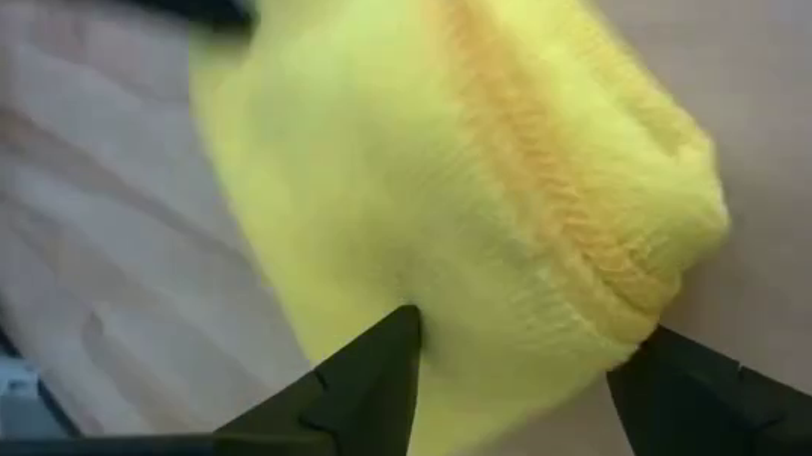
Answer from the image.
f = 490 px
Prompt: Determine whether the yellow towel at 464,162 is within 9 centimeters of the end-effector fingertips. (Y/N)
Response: Y

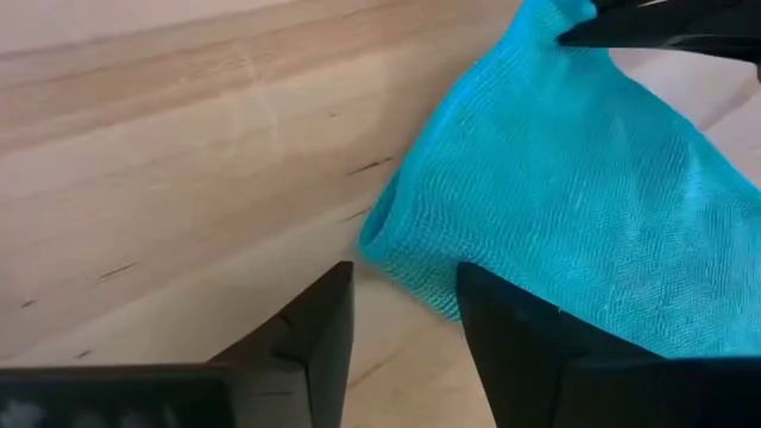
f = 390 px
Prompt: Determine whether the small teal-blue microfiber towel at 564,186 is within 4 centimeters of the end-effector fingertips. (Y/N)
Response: N

